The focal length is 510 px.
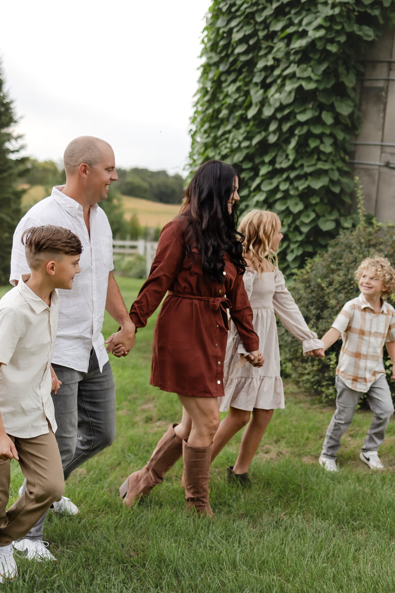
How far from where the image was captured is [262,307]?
11.5 feet

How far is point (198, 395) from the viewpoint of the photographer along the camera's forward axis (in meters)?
2.83

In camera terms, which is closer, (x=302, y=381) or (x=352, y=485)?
(x=352, y=485)

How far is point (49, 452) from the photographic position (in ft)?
7.66

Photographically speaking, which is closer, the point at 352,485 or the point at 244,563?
the point at 244,563

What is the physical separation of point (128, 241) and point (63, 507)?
32052 millimetres

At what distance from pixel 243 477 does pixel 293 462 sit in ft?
1.71

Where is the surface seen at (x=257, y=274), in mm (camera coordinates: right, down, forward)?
(405, -150, 3445)

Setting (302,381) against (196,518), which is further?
(302,381)

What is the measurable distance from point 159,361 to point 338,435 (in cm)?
173

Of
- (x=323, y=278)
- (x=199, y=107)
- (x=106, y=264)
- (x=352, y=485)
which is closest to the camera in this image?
(x=106, y=264)

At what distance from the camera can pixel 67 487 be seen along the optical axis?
11.2 ft

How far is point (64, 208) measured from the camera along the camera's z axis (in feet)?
8.55

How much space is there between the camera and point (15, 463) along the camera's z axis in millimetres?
3869

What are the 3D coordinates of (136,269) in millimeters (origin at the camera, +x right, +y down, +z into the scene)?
(-2858, -1240, 23922)

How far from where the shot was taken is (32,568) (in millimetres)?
2379

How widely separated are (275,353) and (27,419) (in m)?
1.78

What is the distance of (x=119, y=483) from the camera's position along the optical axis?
3564 mm

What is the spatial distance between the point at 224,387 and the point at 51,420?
1.19 meters

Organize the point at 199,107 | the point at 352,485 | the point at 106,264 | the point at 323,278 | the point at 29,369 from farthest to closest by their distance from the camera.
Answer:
the point at 199,107, the point at 323,278, the point at 352,485, the point at 106,264, the point at 29,369

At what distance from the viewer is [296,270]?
580cm

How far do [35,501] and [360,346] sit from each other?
2556 millimetres

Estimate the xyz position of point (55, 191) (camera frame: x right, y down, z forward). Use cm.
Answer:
(-73, -54, 264)
